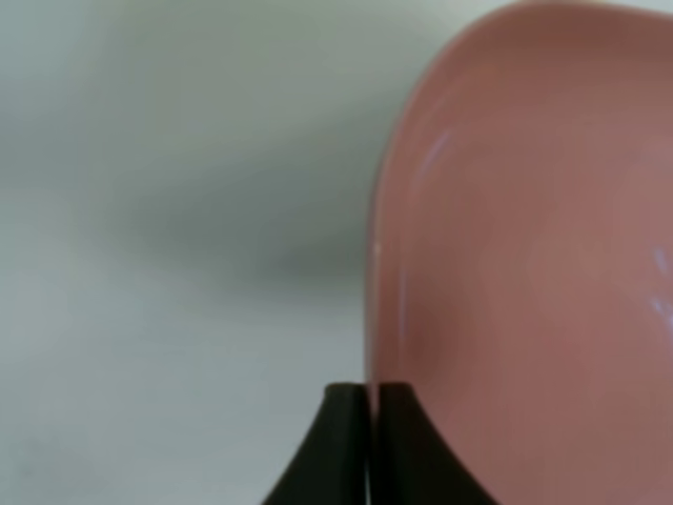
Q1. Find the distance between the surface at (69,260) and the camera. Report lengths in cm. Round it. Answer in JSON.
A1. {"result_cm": 23}

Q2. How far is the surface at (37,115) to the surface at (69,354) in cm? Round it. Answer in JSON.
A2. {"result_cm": 9}

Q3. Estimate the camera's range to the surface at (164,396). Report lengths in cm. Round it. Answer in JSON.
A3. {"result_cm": 24}

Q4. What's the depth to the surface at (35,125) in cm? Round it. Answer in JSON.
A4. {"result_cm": 23}

